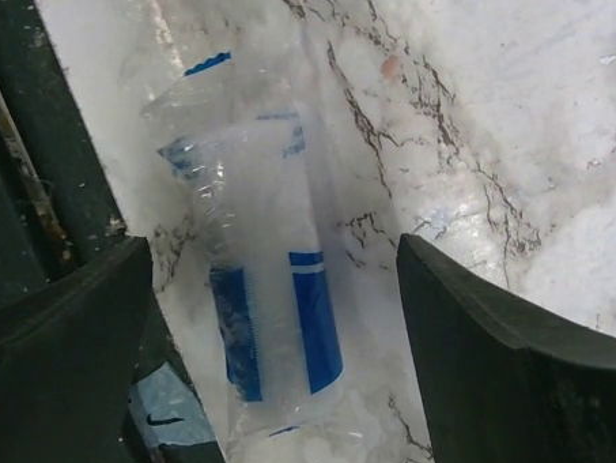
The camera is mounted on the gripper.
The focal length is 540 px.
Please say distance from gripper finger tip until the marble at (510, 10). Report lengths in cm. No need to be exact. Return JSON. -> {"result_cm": 9}
